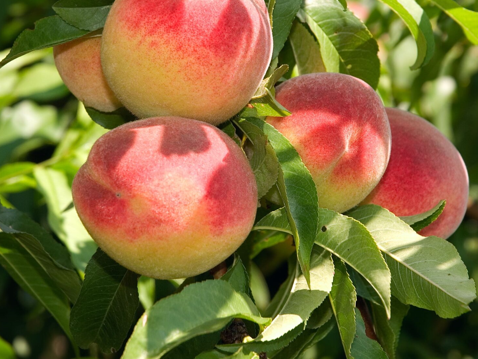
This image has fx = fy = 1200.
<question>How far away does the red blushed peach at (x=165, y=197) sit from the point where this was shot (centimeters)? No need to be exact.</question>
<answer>45</answer>
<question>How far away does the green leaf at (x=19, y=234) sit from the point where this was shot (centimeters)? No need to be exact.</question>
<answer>53</answer>
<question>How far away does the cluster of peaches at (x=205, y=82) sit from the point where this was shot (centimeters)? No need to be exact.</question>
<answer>47</answer>
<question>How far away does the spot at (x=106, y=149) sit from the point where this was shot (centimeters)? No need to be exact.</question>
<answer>47</answer>
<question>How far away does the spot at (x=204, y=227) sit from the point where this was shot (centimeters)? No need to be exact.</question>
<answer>45</answer>
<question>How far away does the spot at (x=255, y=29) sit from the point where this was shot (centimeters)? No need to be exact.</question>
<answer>47</answer>
